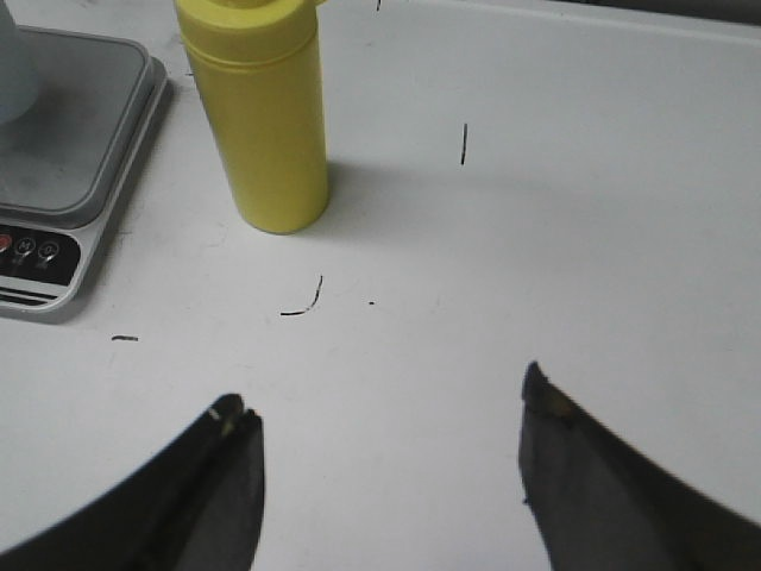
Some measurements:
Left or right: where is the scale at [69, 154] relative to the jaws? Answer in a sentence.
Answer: The lateral correction needed for the scale at [69, 154] is to the left.
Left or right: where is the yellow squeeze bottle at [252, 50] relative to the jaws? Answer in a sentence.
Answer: The lateral correction needed for the yellow squeeze bottle at [252, 50] is to the left.
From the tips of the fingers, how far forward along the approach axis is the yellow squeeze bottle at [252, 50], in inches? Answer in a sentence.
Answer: Along the gripper's pointing direction, the yellow squeeze bottle at [252, 50] lies ahead of the fingertips by 6.8 inches.
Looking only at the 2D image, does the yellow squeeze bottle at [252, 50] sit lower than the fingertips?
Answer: No.
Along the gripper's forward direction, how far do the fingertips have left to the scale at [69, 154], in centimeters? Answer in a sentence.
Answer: Counting only the direction the gripper points, the scale at [69, 154] is ahead of the jaw tips by 26.8 centimeters.
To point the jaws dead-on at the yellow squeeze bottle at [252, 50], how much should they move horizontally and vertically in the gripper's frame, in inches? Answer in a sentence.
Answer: The gripper should go 2.3 inches to the left and 2.8 inches up.
